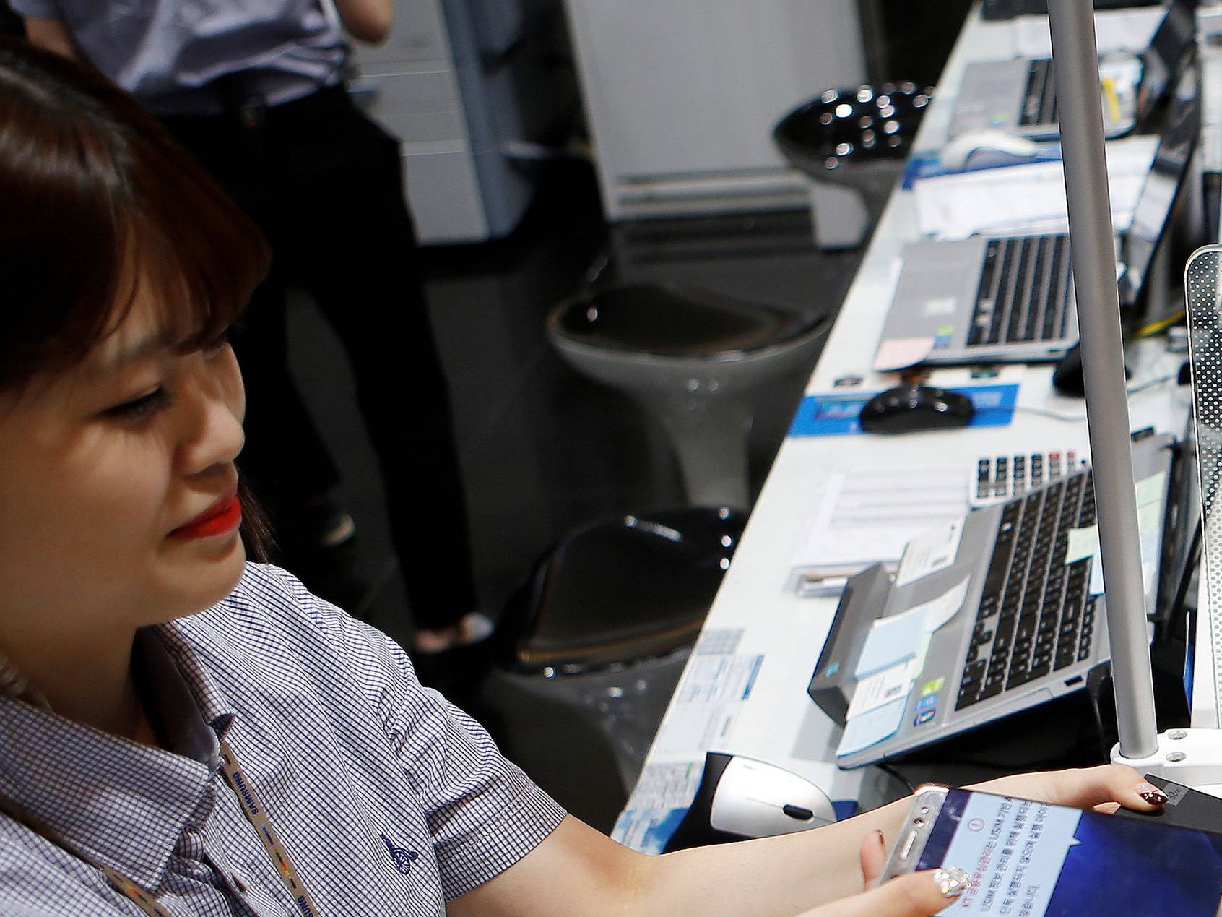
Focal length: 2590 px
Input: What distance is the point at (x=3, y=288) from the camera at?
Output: 108.8 cm.
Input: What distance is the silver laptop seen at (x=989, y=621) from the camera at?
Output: 163.2 cm.
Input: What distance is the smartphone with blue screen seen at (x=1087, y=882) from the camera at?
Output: 115.7 cm.
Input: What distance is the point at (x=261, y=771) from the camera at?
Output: 129.2 cm.
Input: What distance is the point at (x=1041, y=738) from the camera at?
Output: 154.9 cm.
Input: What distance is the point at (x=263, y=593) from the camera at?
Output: 137.6 cm.
